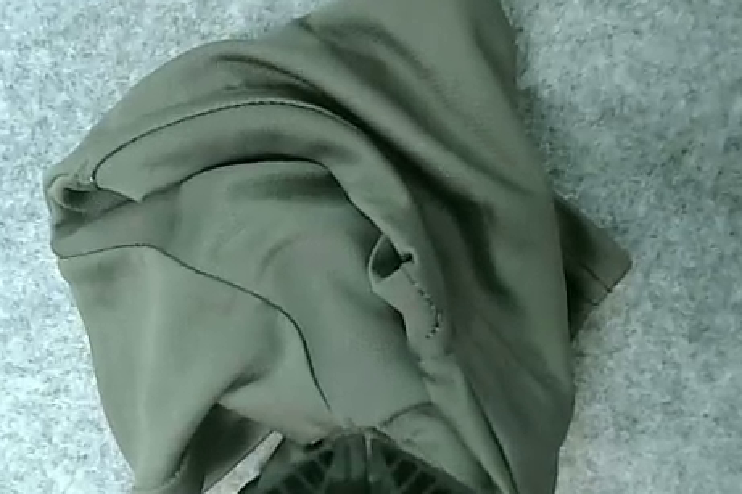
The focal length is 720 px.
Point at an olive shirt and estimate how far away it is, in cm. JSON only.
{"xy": [313, 235], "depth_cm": 19.9}
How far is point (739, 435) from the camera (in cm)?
24.4
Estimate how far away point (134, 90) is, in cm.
21.8
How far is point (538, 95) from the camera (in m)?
0.233
